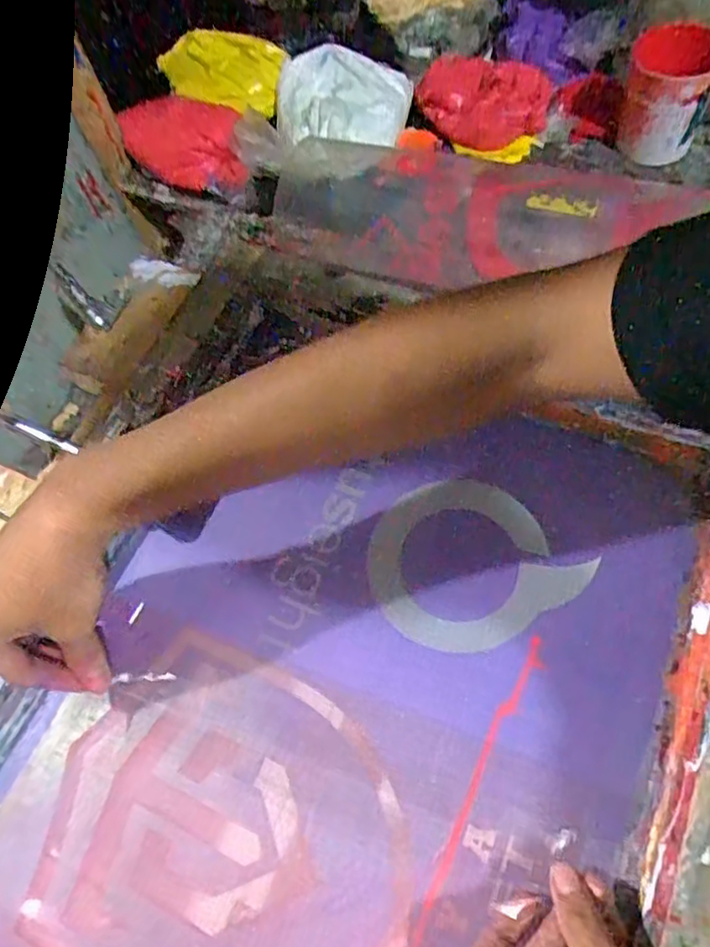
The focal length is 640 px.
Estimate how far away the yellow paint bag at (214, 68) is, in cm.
71.0
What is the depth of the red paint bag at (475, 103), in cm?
62.8
